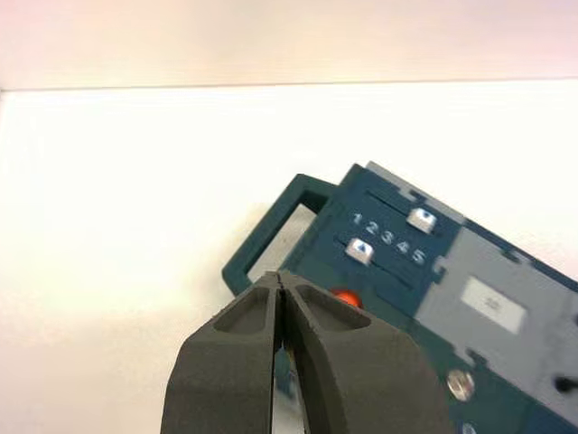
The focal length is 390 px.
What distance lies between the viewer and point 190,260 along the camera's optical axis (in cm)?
39.7

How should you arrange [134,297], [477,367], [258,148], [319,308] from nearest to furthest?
[319,308], [477,367], [134,297], [258,148]

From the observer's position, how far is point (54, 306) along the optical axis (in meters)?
0.366

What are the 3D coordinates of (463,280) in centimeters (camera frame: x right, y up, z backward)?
(14.4, -5.3, -33.8)

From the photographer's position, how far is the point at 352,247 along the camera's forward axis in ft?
1.100

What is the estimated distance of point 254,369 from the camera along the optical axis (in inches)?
2.89

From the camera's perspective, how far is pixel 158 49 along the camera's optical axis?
447mm

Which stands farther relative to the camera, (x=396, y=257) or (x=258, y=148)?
(x=258, y=148)

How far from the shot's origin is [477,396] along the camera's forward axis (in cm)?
29.9

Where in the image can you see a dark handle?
(261, 231)

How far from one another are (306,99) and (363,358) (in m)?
0.462

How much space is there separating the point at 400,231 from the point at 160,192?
0.838ft

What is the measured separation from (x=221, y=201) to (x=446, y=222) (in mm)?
225

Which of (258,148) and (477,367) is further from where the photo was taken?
(258,148)

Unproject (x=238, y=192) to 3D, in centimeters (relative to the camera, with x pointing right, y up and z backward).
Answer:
(-5.7, 2.8, -43.6)

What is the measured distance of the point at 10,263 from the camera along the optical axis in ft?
1.242

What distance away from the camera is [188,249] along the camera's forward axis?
0.402 metres

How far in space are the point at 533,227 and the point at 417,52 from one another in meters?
0.244
